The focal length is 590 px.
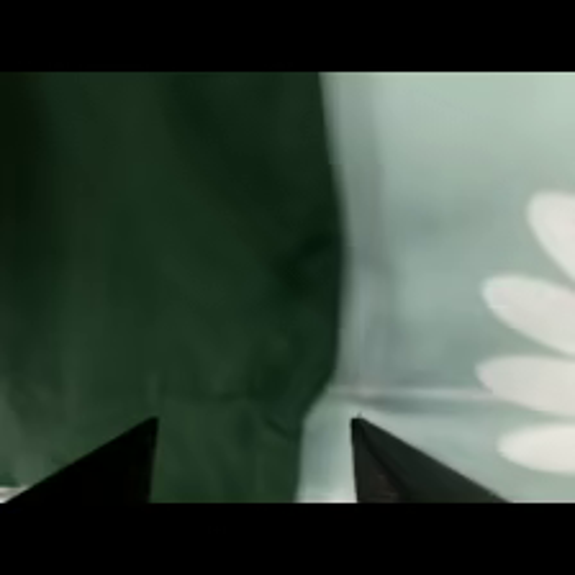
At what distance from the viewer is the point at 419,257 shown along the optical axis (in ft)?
0.483

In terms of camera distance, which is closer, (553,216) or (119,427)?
(553,216)

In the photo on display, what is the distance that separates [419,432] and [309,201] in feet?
0.258

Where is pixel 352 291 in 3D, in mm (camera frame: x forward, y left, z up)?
(164, -29, 8)

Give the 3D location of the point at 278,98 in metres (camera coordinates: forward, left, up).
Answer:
(0.144, -0.007, 0.054)

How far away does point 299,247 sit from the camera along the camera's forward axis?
166mm

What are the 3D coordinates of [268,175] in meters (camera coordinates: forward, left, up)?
(0.158, -0.005, 0.039)

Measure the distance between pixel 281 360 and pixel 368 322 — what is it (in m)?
0.037

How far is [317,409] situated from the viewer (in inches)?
7.85

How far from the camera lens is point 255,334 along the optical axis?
0.627 feet

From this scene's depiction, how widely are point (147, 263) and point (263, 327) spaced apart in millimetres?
44

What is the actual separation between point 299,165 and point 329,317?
46 millimetres

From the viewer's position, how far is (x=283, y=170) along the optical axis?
154 mm

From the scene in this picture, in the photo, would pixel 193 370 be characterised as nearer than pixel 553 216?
No

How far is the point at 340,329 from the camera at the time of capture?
0.573 ft

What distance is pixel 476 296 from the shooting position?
0.476ft

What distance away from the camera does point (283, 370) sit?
0.637ft

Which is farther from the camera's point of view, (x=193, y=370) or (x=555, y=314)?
(x=193, y=370)

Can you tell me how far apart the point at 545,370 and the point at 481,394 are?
0.019 meters

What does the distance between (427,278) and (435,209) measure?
0.019m

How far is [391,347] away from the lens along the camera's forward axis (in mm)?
167
